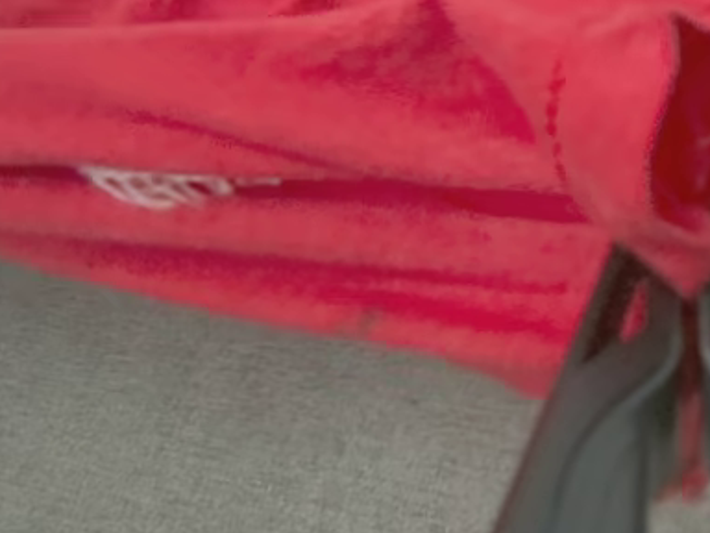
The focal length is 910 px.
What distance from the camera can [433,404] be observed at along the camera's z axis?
0.222 meters

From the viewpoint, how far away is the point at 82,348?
29.1 centimetres

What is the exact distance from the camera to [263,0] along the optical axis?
0.332 meters

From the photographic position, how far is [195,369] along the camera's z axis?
266mm

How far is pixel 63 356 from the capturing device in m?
0.293

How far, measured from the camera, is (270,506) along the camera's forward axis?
0.235 metres

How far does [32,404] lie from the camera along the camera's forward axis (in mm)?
291

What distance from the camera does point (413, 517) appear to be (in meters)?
0.214

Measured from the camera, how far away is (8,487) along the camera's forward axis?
11.13 inches
